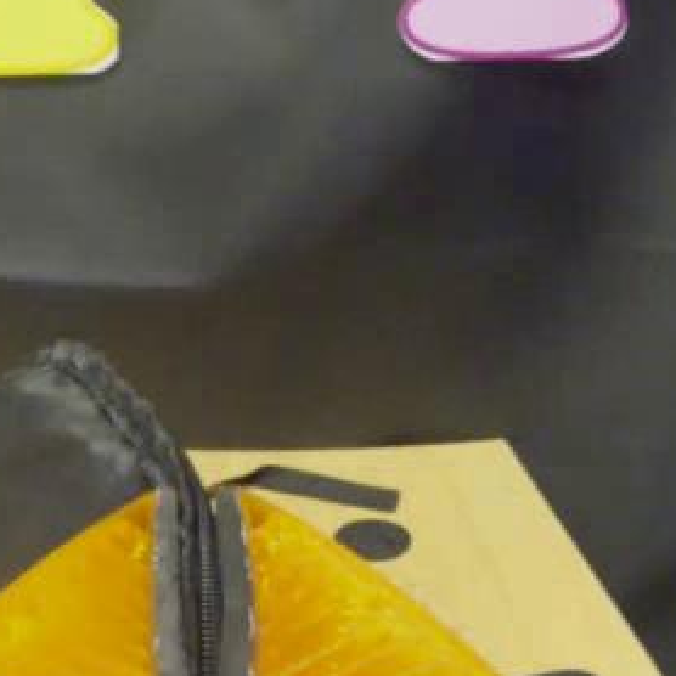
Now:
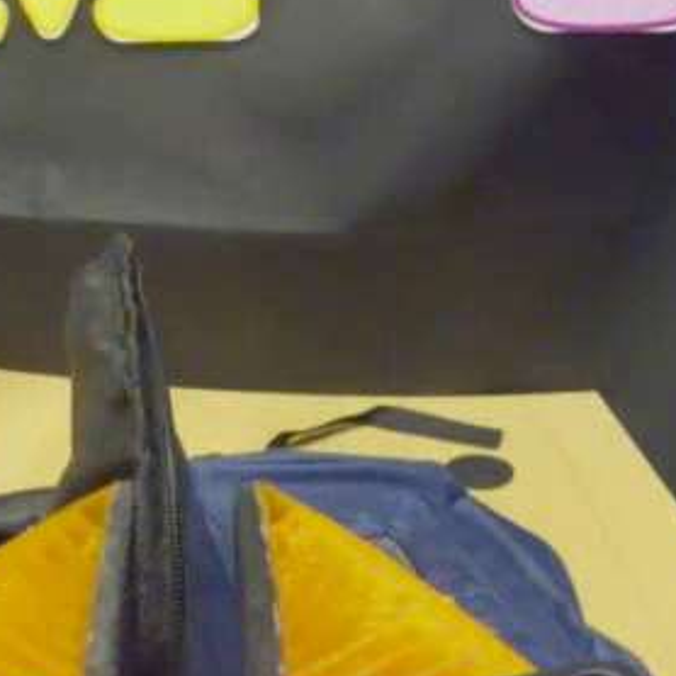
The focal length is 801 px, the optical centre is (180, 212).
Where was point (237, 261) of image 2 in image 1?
[99, 313]
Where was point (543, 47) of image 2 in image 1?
[434, 75]
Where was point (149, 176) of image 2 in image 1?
[1, 222]
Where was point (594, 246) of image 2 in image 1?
[494, 291]
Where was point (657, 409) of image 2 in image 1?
[568, 460]
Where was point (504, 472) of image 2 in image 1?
[400, 539]
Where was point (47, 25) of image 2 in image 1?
out of view
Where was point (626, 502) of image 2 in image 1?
[534, 569]
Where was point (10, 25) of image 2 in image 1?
out of view
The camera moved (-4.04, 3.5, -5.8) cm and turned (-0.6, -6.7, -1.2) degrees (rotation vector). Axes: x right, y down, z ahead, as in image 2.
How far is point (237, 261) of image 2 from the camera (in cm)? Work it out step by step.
Same point in image 1: (99, 313)
Lens distortion: too large to triangulate
Depth by eye ≈ 66.9 cm
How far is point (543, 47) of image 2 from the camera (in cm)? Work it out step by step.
Same point in image 1: (434, 75)
Lens distortion: too large to triangulate
Depth by eye ≈ 54.7 cm
